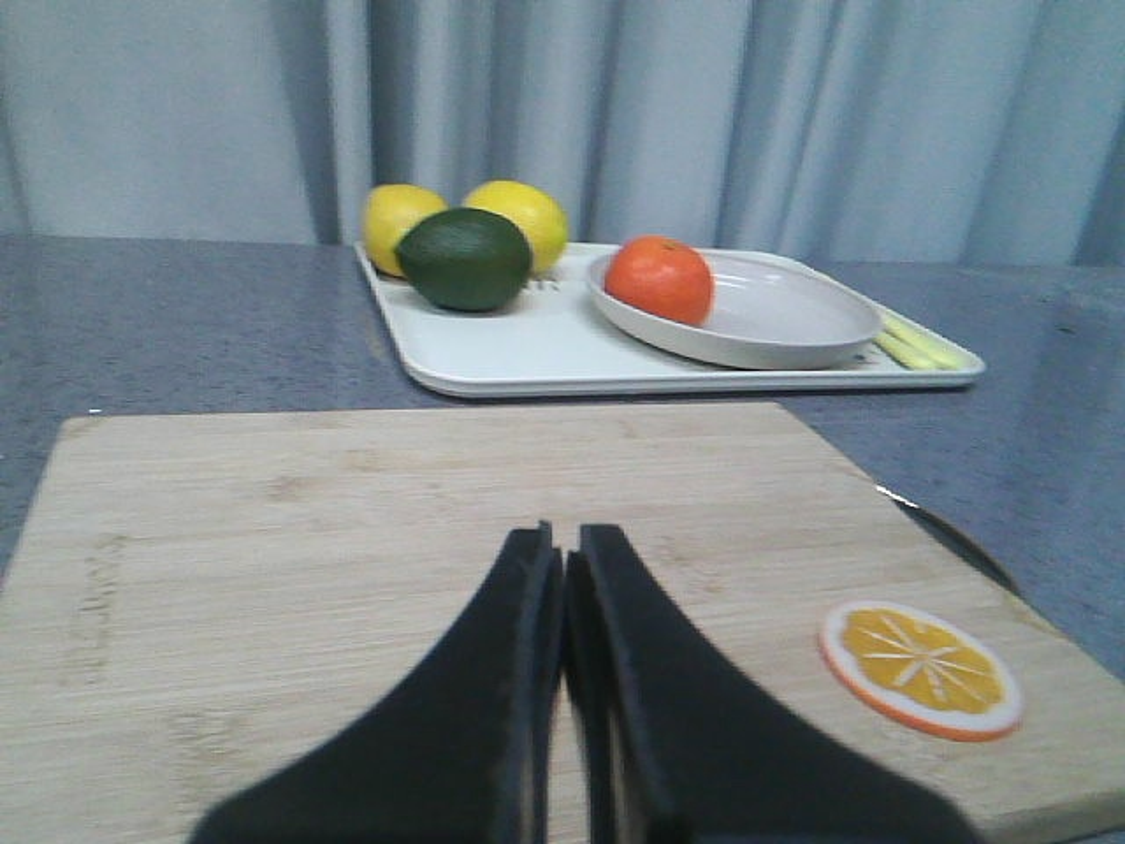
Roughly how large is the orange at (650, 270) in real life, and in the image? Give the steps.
Actual span ≈ 6.8 cm
Opposite edges: (613, 256), (713, 296)
Apparent span = sqrt((713 - 613)^2 + (296 - 256)^2) = 108 px
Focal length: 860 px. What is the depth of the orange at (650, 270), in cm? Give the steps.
Distance from the camera = focal length * actual span / apparent span = 860 * 6.8 / 108 = 54.1 cm
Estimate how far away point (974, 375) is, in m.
0.551
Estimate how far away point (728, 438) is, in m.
0.407
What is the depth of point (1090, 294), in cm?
83.2
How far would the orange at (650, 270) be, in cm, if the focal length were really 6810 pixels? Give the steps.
Distance from the camera = focal length * actual span / apparent span = 6810 * 6.8 / 108 = 428.8 cm
